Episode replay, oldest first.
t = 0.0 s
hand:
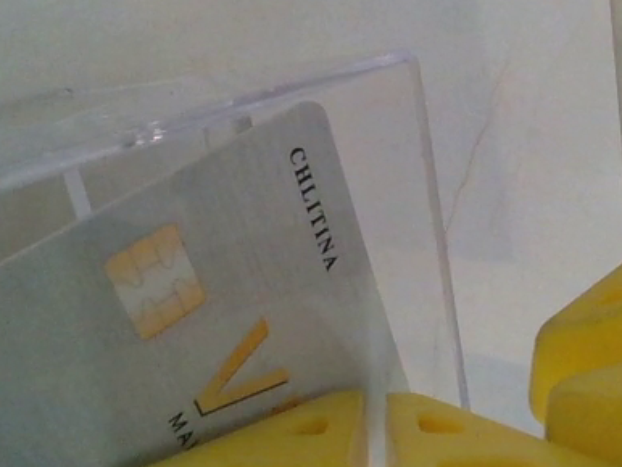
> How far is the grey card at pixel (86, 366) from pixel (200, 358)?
1.3 centimeters
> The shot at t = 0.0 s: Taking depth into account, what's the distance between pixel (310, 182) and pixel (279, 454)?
3.2 centimeters
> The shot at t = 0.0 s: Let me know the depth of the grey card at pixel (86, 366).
7.0 centimeters
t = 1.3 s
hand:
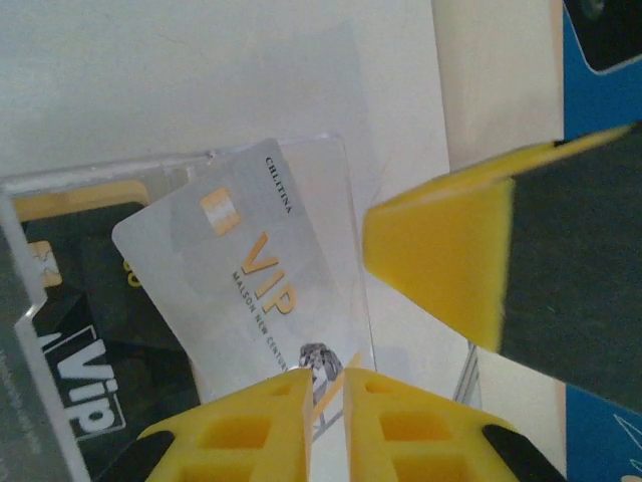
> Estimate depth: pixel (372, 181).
30.9 centimeters
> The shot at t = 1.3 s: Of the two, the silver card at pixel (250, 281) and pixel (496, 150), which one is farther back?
pixel (496, 150)
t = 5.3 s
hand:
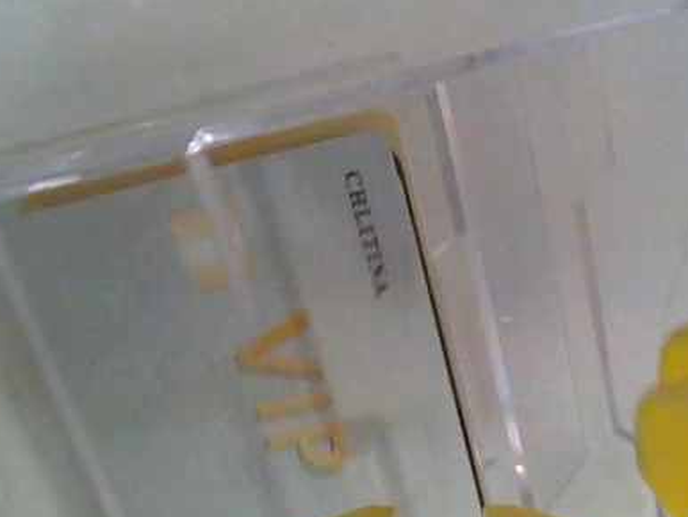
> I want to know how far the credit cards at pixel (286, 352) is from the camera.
14.1 centimeters
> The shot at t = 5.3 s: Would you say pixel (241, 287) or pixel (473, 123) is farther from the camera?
pixel (473, 123)
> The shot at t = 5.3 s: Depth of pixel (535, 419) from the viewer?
19.8 centimeters
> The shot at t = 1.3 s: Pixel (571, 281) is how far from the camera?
7.4 centimeters
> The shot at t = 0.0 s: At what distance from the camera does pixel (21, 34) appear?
11.3 centimeters
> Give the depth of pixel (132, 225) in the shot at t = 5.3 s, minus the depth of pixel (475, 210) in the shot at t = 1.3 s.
4.4 centimeters
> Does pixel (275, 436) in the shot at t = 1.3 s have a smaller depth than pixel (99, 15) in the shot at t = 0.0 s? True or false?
true
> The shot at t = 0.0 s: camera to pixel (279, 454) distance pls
7.3 centimeters
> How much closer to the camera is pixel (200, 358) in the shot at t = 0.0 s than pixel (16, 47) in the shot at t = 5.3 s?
3.3 centimeters
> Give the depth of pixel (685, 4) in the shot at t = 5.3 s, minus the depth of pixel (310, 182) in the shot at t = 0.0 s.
16.5 centimeters
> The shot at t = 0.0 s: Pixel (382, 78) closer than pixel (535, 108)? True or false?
true
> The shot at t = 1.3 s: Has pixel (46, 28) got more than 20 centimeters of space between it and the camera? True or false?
false
